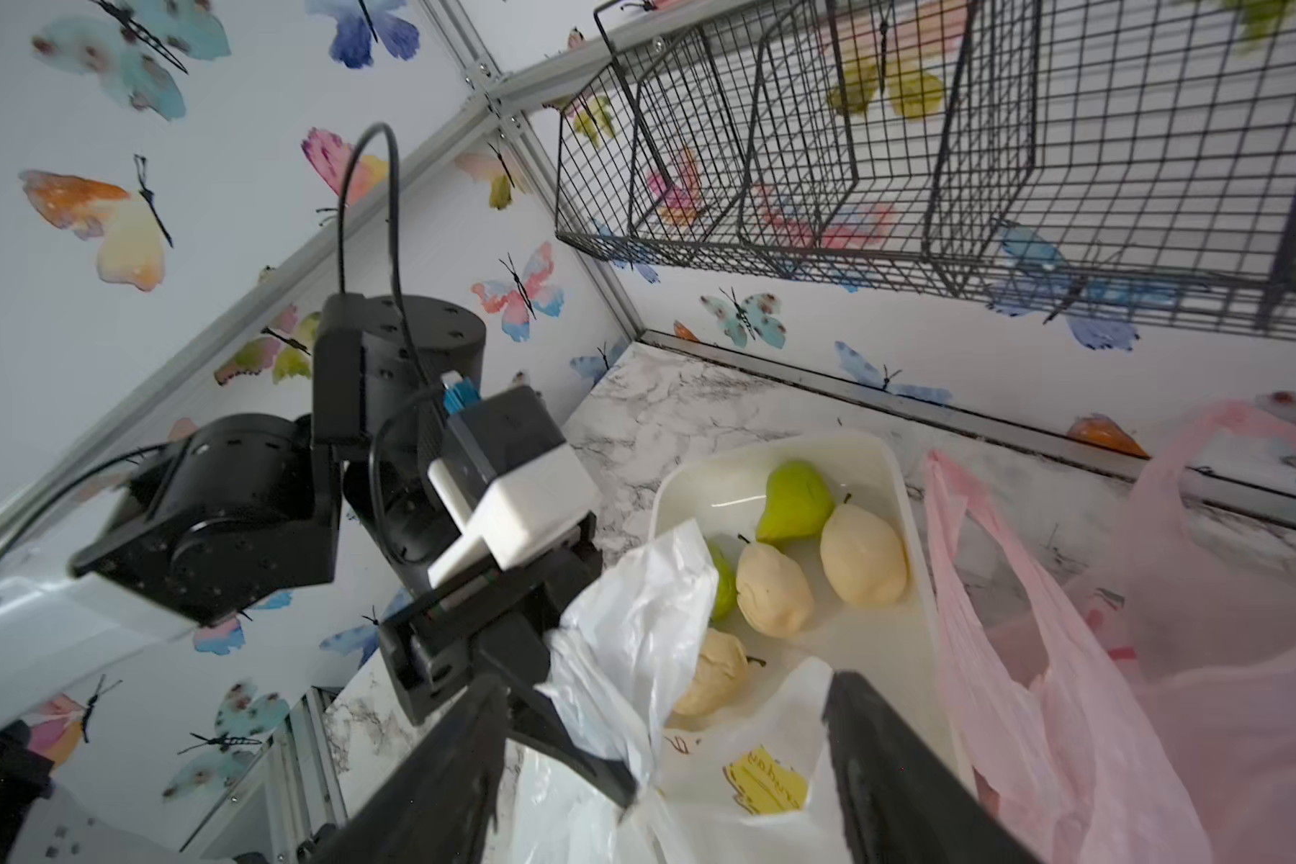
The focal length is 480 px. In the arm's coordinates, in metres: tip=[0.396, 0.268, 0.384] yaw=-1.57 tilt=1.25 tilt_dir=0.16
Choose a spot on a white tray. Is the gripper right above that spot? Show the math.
White tray: pixel (783, 447)
Going straight down, the gripper lands at: (876, 861)
Error right in the picture: about 0.004 m
Error up in the picture: about 0.302 m
Picture right, in the arm's axes = (cos(yaw), sin(yaw)) = (cos(-1.57), sin(-1.57)) = (0.001, -1.000)
Picture up, in the arm's axes = (-sin(yaw), cos(yaw)) = (1.000, 0.001)
Move = error right * picture right + error up * picture up = 0.004 * (0.001, -1.000) + 0.302 * (1.000, 0.001) = (0.302, -0.004) m
New position = tip + move = (0.396, 0.268) + (0.302, -0.004) = (0.698, 0.264) m
Length of the move = sqrt(0.302^2 + (-0.004)^2) = 0.302 m
Lined up (within 0.02 m)? 0.302 >= 0.02, so no
